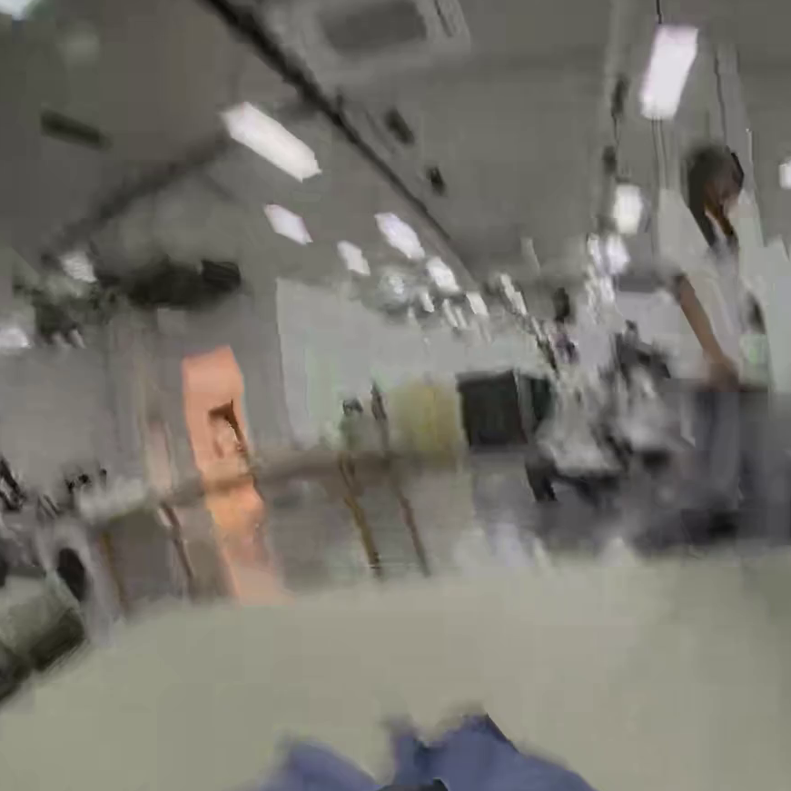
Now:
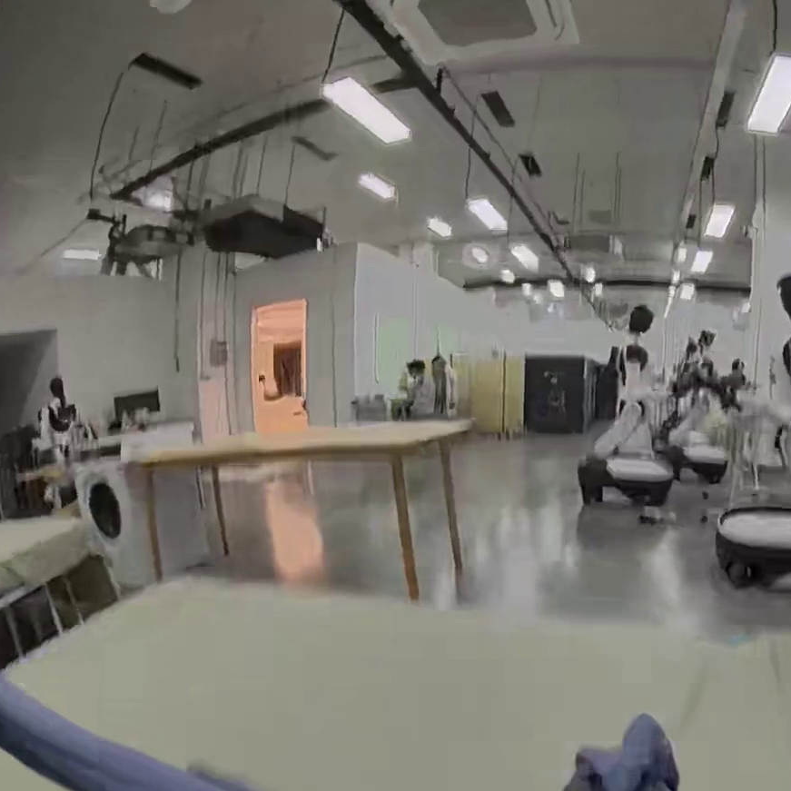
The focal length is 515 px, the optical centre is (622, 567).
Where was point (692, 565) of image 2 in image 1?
[653, 538]
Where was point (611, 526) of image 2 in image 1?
[568, 519]
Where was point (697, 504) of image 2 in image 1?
[647, 487]
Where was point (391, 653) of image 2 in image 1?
[370, 617]
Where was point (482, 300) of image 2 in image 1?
[406, 327]
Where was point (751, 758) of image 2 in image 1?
[733, 634]
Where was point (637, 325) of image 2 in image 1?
[561, 316]
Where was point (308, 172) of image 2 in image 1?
[220, 218]
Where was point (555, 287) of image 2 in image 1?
[475, 301]
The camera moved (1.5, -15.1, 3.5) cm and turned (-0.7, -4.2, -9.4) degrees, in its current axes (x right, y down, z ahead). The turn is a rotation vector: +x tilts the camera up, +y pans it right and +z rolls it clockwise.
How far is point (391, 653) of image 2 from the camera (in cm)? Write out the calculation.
Same point in image 1: (370, 617)
Lens distortion: too large to triangulate
Depth by eye ≈ 89.0 cm
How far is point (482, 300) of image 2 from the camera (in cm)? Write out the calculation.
Same point in image 1: (406, 327)
Lens distortion: too large to triangulate
Depth by eye ≈ 828.4 cm
